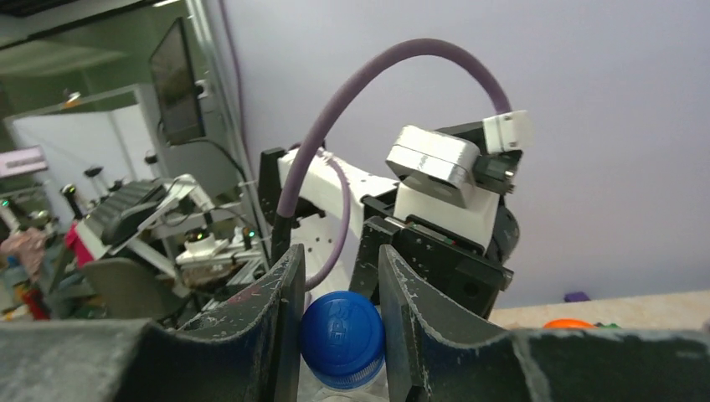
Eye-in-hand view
Checking: how far is the spot at pixel 687,52 from my camera right now?
A. 631 mm B. 1321 mm

A

Could you figure out which of the spot at pixel 432,325 and the spot at pixel 330,375 is farther away?
A. the spot at pixel 432,325 B. the spot at pixel 330,375

B

If you measured from the camera, would the spot at pixel 100,275 or the spot at pixel 75,280 be closer?
A. the spot at pixel 75,280 B. the spot at pixel 100,275

B

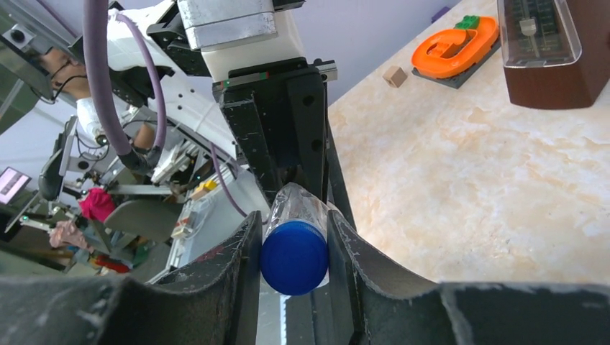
Checking: how far is the spot at pixel 371,92 from my camera right now?
A. 162 mm B. 336 mm C. 696 mm D. 1445 mm

C

Could you figure out which of the spot at pixel 580,71 and the spot at pixel 349,98 is farther away?
A. the spot at pixel 580,71 B. the spot at pixel 349,98

B

If you measured from the camera, would the spot at pixel 563,267 or the spot at pixel 26,190 be closer?
A. the spot at pixel 26,190 B. the spot at pixel 563,267

B

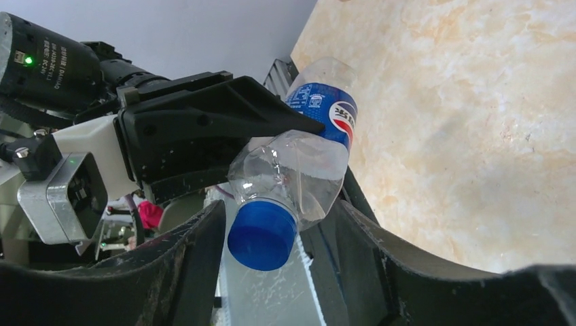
Checking: how far is the spot at pixel 301,190 from my camera right now?
A. 157 mm B. 97 mm

A

Could you figure out which of the spot at pixel 330,303 and the spot at pixel 466,153 is farther away?
A. the spot at pixel 466,153 B. the spot at pixel 330,303

B

If you measured from the camera, would the spot at pixel 378,265 or the spot at pixel 434,237 be closer?
A. the spot at pixel 434,237 B. the spot at pixel 378,265

B

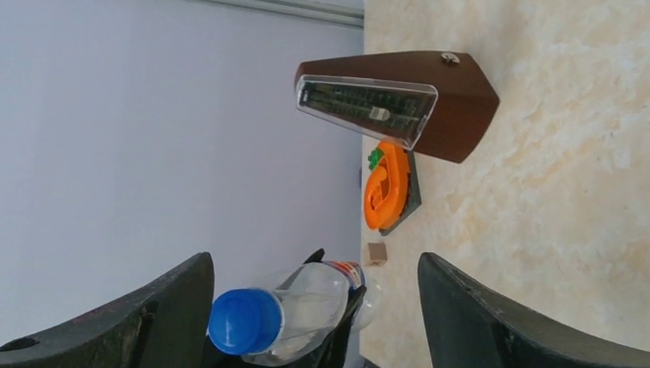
Checking: how far is the spot at pixel 639,148 from my camera right now?
A. 577 mm B. 70 mm C. 142 mm D. 286 mm

D

Could you figure out which of the spot at pixel 634,305 and the spot at pixel 223,45 is farther away?
A. the spot at pixel 634,305 B. the spot at pixel 223,45

B

If you measured from the camera, would the spot at pixel 548,348 or the spot at pixel 388,2 be closer?
A. the spot at pixel 388,2 B. the spot at pixel 548,348

B

